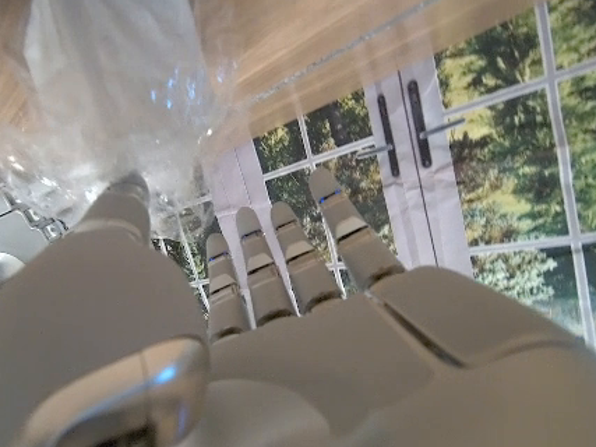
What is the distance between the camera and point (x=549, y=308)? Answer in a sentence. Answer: That's 53.4 centimetres.
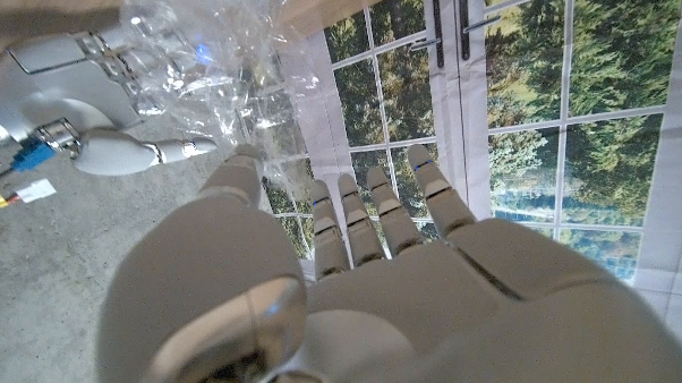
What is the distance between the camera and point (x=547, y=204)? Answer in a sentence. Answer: That's 52.2 centimetres.
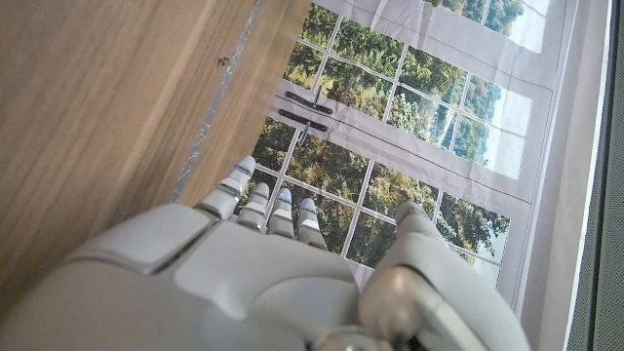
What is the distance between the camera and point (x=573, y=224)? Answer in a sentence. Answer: That's 58.7 centimetres.
